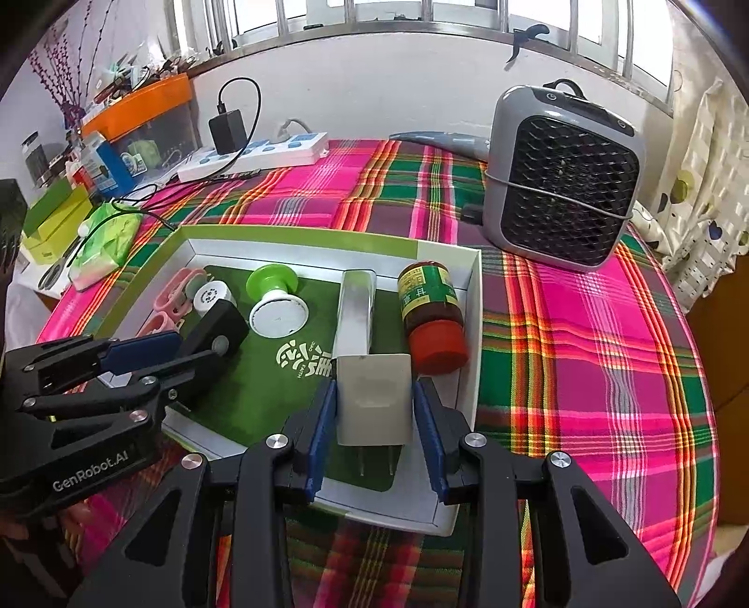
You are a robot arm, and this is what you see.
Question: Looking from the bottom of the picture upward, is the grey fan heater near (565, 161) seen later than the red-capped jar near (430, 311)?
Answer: yes

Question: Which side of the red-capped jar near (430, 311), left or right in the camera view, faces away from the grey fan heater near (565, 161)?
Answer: left

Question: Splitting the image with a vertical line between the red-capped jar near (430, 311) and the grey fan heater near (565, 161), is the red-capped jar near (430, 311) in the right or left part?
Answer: left

